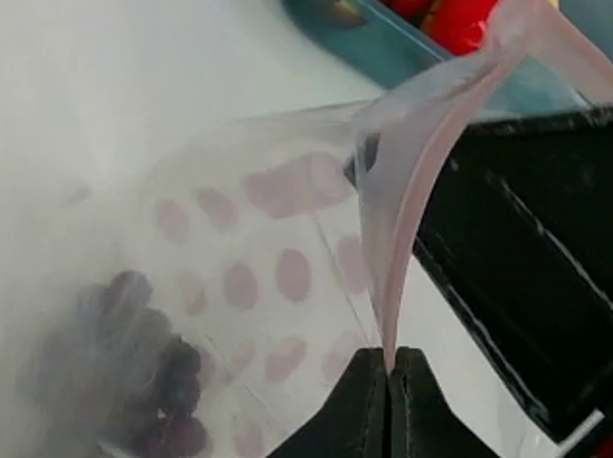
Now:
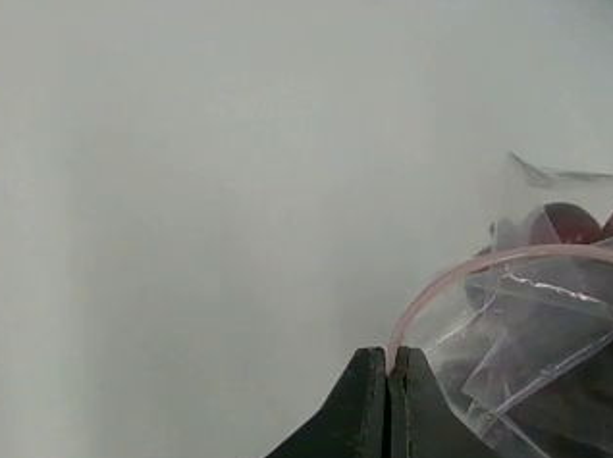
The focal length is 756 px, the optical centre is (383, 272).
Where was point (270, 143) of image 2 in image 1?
out of view
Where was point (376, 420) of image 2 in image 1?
on the gripper
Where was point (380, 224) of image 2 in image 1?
[57, 248]
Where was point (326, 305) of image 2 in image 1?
out of view
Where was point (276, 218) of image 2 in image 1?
out of view
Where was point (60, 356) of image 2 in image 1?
out of view
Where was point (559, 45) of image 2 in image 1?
[240, 77]
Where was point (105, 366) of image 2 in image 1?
out of view
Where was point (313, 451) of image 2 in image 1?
on the gripper
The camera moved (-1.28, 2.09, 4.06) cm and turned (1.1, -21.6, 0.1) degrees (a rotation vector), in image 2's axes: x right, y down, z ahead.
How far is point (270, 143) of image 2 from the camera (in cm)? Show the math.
In image 1: out of view, so can't triangulate
Depth by eye ~ 39.8 cm
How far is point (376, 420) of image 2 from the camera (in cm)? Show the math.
In image 1: it moves with the camera, so can't triangulate
Depth by eye ~ 10.4 cm
